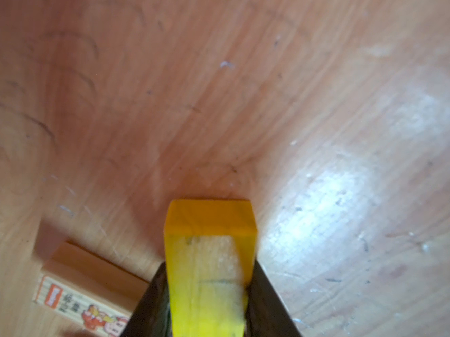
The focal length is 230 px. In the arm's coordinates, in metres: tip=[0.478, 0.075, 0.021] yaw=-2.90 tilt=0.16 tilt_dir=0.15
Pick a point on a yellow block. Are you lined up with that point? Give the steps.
Yellow block: pixel (211, 272)
Spot straight below the gripper: (211, 273)
Offset right in the image ≈ 0.001 m
Offset up in the image ≈ 0.017 m
Image right, in the arm's axes = (cos(yaw), sin(yaw)) = (cos(-2.90), sin(-2.90)) = (-0.971, -0.239)
Image up, in the arm's axes = (-sin(yaw), cos(yaw)) = (0.239, -0.971)
Move = offset right × image right + offset up × image up = 0.001 × (-0.971, -0.239) + 0.017 × (0.239, -0.971) = (0.003, -0.017) m
New position = tip + move = (0.478, 0.075) + (0.003, -0.017) = (0.481, 0.058) m
Length of the move = √(0.003² + (-0.017)²) = 0.017 m
Lined up (within 0.02 m)? 0.017 < 0.02, so yes
